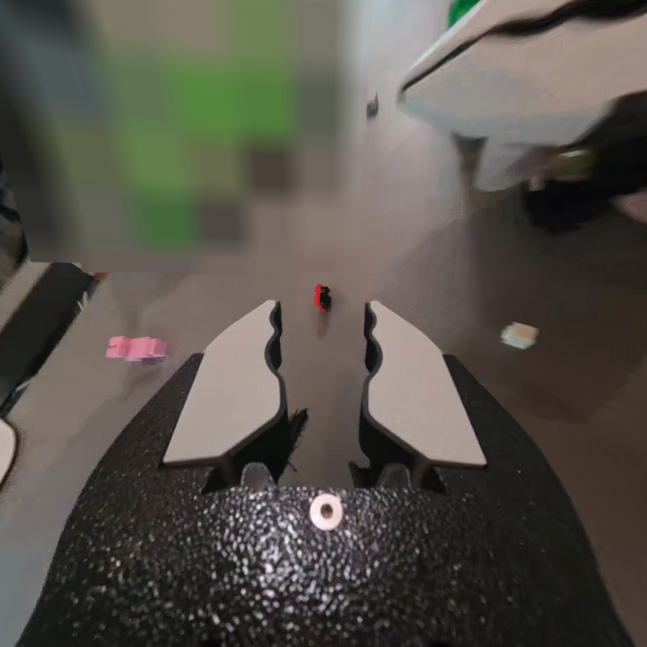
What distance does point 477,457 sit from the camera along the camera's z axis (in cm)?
6.3

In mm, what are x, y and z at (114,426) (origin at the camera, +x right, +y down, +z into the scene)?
(-177, 87, 230)

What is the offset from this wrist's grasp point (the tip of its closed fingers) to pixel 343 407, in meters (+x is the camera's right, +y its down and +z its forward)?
(0.012, 0.064, 0.033)

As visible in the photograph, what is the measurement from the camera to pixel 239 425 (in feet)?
0.227

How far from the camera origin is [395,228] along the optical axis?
209 mm

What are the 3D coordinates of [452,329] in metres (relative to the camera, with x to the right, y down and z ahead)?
(0.082, 0.004, 0.171)

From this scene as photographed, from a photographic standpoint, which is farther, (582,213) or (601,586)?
(582,213)

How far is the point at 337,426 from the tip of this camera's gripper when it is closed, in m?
0.081

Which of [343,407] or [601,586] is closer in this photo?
[601,586]

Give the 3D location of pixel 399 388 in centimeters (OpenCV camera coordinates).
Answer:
(2.3, 1.9, 8.0)

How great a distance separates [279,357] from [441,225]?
0.159 metres

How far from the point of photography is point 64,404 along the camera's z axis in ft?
0.844

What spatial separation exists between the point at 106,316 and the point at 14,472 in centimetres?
15.8

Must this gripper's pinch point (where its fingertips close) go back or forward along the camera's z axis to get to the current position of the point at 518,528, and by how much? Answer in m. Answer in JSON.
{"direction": "back", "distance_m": 0.093}

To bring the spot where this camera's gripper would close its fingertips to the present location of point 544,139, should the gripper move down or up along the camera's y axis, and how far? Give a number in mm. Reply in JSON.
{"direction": "up", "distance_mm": 48}

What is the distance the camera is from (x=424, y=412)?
7.3cm

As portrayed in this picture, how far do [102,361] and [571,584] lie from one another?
332 mm

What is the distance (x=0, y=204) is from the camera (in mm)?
1367

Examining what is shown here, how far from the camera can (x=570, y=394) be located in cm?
14.2

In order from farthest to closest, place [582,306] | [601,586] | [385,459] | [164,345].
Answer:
1. [164,345]
2. [582,306]
3. [385,459]
4. [601,586]

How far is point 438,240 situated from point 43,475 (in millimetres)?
382

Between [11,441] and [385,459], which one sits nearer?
[385,459]

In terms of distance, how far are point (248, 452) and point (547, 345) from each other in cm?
17.0

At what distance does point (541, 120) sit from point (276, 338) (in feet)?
0.350

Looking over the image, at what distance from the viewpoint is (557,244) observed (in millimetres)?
169

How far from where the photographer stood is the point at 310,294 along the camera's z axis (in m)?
0.213

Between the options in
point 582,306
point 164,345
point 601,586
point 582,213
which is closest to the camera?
point 601,586
